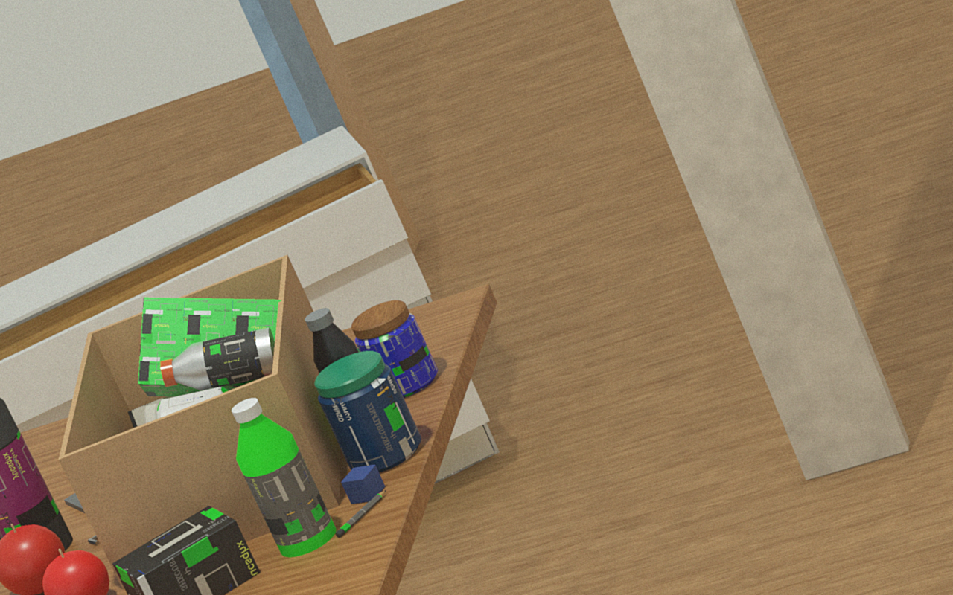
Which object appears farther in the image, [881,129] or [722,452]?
[881,129]

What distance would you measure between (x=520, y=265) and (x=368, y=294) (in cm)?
108.1

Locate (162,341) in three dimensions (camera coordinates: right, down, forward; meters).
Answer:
(-0.359, 0.050, 3.884)

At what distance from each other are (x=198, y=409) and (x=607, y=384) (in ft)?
7.27

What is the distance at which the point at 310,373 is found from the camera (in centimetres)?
387.0

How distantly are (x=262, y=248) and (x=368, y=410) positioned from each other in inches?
66.65

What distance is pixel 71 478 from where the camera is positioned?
371.2cm

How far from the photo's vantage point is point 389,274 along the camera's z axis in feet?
18.04

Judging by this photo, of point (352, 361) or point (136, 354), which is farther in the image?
point (136, 354)

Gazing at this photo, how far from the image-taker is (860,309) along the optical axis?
5.70 metres

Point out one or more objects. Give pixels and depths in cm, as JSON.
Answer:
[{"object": "bottle", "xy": [281, 483], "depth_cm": 361.8}]

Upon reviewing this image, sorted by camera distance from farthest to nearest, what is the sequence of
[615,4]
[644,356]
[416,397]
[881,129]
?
[881,129]
[644,356]
[615,4]
[416,397]

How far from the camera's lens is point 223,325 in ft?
12.74

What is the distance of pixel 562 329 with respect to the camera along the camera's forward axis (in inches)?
242.43

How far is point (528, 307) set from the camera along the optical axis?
20.746 feet

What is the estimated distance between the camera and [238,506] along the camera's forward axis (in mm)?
3728

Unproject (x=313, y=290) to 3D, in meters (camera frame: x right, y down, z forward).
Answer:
(-0.263, -0.011, 5.477)

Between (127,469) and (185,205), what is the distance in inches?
79.45
